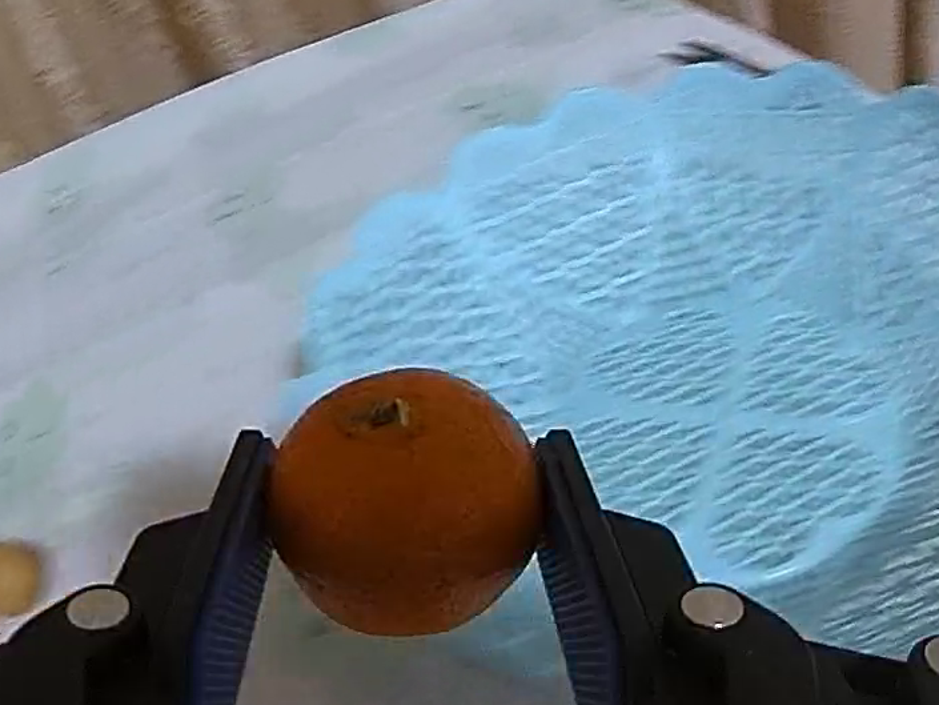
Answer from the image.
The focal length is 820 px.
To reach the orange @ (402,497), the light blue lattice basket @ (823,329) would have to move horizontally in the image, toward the left.
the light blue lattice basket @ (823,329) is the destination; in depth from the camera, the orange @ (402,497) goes farther
